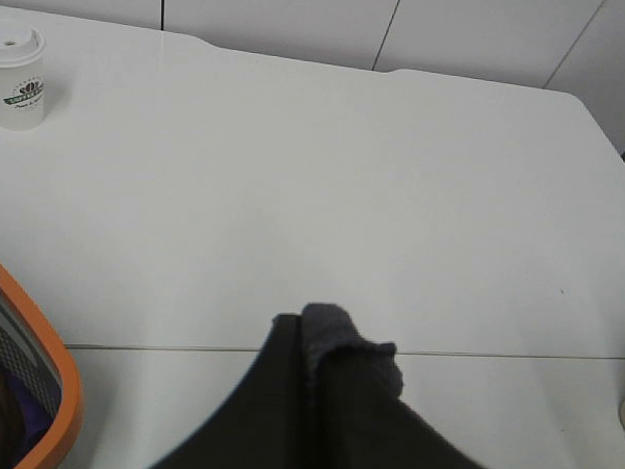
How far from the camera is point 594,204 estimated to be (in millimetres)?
877

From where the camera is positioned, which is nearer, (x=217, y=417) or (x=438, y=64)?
(x=217, y=417)

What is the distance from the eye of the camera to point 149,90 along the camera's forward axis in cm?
78.8

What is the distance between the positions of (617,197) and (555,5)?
379mm

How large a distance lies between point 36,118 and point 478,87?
31.52 inches

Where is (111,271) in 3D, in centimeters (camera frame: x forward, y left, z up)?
(57.9, 22.6, -4.2)

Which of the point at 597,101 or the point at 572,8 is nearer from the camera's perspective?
the point at 572,8

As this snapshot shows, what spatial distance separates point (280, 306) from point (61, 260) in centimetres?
25.0

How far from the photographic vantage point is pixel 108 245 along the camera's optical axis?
599mm

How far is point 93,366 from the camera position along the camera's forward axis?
0.512m

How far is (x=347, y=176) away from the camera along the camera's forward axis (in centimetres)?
77.6

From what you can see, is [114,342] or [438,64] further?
[438,64]

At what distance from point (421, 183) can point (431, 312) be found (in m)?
0.235

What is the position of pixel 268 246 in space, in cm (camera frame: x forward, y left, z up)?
(65.5, 5.6, -1.6)

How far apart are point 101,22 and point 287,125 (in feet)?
1.241

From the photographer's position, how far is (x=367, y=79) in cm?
95.8

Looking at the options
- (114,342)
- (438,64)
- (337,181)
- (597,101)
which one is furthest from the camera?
(597,101)

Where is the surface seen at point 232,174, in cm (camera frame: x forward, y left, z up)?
(71.9, 11.3, 8.5)

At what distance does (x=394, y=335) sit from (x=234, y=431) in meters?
0.563

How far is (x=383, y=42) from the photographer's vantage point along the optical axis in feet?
3.231

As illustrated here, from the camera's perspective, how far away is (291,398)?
3.29 inches

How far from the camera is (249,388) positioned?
0.085 meters

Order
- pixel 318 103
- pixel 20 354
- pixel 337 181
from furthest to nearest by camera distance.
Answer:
pixel 318 103
pixel 337 181
pixel 20 354
